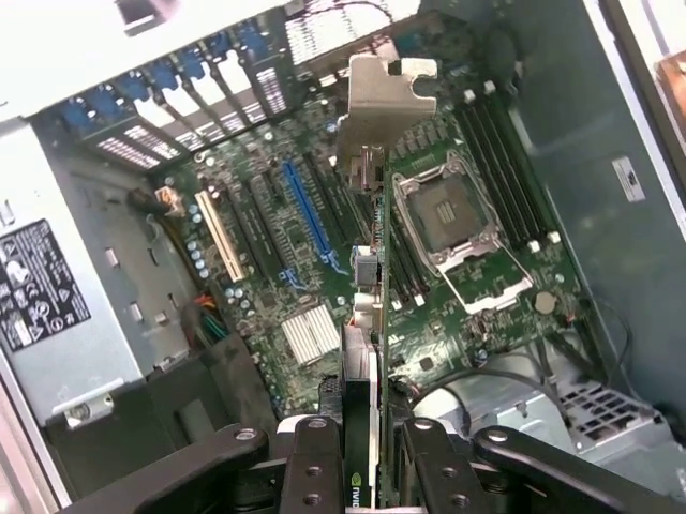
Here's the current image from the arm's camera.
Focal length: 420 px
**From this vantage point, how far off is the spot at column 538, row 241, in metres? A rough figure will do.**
The depth is 0.38 metres.

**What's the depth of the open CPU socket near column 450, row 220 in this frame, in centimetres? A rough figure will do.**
About 39 centimetres.

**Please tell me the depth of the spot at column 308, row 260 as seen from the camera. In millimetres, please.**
That's 388 millimetres.

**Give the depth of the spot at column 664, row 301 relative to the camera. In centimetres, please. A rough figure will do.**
30 centimetres or so.

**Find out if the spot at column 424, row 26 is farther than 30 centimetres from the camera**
Yes.

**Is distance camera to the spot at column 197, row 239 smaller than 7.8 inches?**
No.

